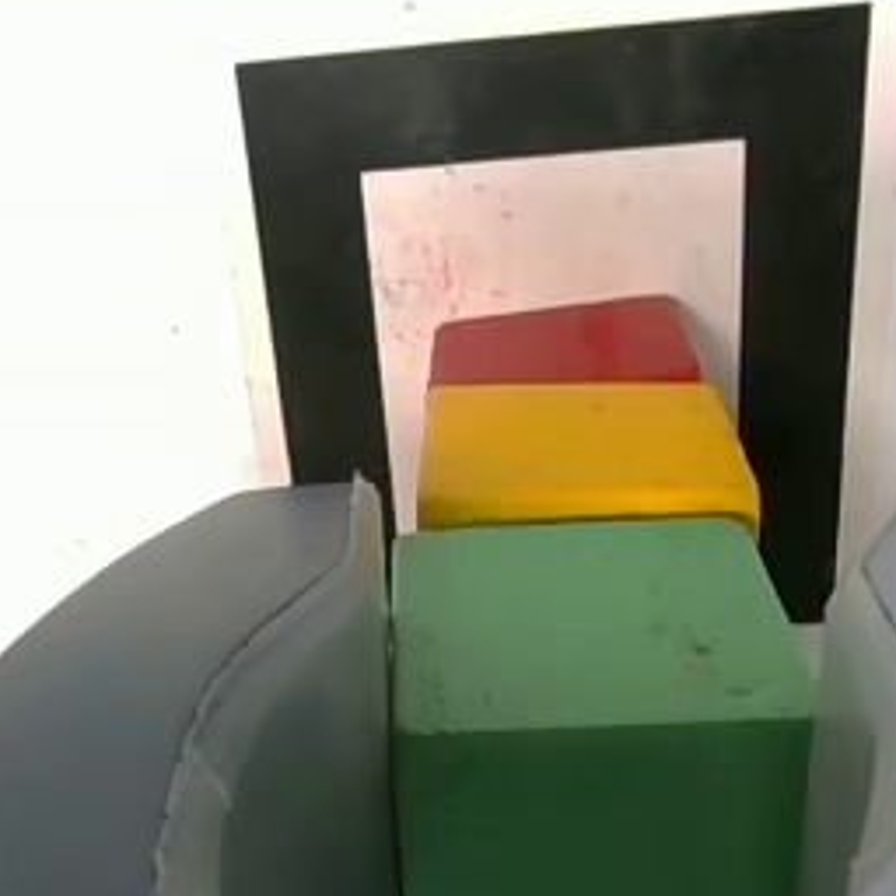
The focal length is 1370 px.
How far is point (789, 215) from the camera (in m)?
0.220
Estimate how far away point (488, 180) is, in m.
0.221
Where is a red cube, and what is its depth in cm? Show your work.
Pixel: (568, 344)
Endpoints: (431, 343), (690, 339)
Apparent size = √((690 − 431)² + (343 − 339)²) = 259 px
Actual size ≈ 4.2 cm
Distance from the camera = focal length × actual size ÷ apparent size = 1370 × 4.2 ÷ 259 = 22.2 cm
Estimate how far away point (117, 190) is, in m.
0.226
